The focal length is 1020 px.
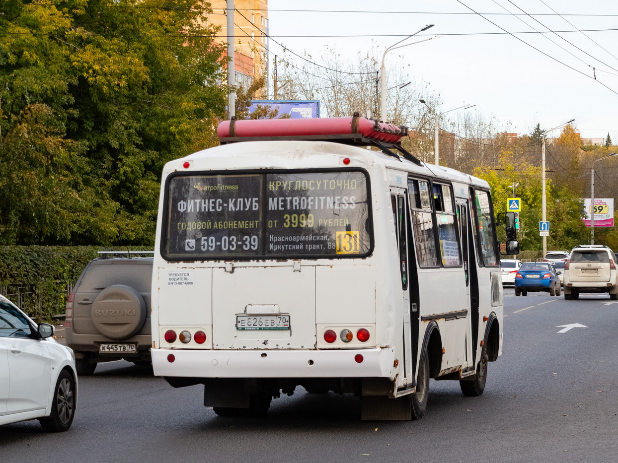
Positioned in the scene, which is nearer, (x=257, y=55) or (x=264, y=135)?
(x=264, y=135)

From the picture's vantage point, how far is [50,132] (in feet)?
88.3

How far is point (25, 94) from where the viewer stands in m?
26.6

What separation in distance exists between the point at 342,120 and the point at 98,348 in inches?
242

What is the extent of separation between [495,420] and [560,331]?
13707 mm

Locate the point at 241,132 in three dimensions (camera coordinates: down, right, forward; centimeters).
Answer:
(-101, -69, 1044)

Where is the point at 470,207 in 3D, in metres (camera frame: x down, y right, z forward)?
(-0.30, 1.99, 12.53)

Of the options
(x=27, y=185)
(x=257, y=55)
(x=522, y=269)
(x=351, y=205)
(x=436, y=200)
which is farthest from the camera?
(x=257, y=55)

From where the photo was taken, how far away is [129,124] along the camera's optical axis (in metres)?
31.4

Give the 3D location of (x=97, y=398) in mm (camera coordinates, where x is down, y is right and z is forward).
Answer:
(2072, -2630, 12654)

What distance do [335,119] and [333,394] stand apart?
4.29 m

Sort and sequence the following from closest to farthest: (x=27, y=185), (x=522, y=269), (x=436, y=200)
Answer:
1. (x=436, y=200)
2. (x=27, y=185)
3. (x=522, y=269)

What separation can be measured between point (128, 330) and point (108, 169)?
1835 centimetres

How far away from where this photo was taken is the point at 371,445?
887 centimetres

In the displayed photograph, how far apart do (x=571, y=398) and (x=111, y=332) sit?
6.26 meters

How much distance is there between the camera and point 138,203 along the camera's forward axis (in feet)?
105

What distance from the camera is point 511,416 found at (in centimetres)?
1080

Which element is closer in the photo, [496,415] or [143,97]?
[496,415]

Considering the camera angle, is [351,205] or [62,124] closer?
[351,205]

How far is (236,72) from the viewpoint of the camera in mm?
76107

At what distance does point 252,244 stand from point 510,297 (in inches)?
1466

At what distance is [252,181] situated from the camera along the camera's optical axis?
9645mm

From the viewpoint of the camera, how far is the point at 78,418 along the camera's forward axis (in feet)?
35.7
